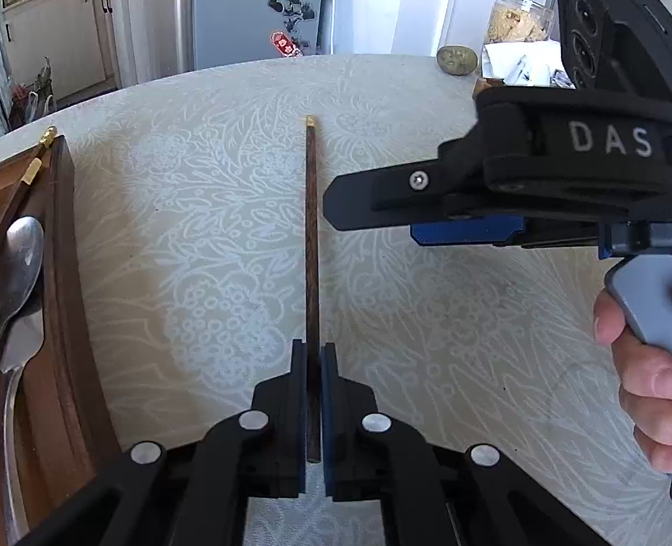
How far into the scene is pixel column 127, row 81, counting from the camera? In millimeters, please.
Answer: 1070 millimeters
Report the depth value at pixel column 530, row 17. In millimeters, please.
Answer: 344 millimeters
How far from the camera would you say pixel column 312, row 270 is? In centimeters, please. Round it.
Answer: 17 centimeters
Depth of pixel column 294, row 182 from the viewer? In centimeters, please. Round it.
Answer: 21 centimeters
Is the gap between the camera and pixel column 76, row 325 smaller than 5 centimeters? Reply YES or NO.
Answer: NO
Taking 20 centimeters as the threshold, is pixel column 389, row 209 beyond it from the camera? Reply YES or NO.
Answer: NO
